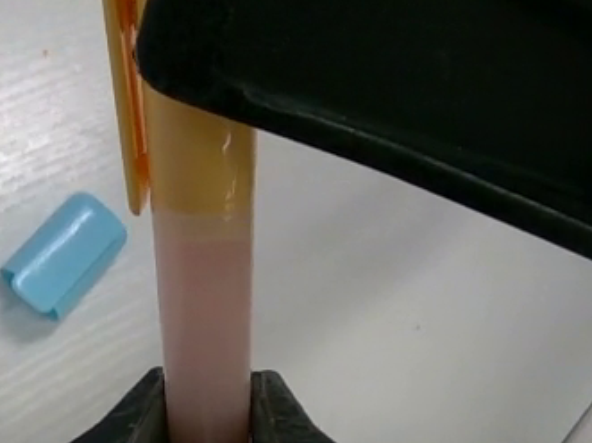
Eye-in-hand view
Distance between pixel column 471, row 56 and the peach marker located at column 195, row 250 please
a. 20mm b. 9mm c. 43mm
c
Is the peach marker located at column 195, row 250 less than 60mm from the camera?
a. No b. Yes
a
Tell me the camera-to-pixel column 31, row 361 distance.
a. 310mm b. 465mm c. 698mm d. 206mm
d
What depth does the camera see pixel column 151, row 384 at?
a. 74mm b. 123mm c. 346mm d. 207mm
b
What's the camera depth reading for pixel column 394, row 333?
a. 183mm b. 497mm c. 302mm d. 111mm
c
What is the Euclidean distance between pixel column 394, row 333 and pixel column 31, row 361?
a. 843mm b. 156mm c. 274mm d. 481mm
b
